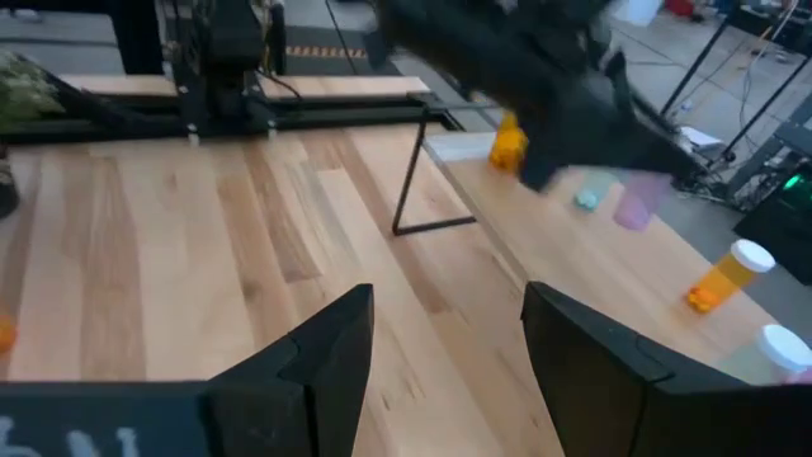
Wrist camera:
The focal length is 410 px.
**Question:** Judging by the image, how wide do you think the small orange bottle @ [749, 260] is?
1. 9.5 centimeters 2. 1.2 centimeters 3. 2.4 centimeters 4. 4.8 centimeters
**Answer:** 3

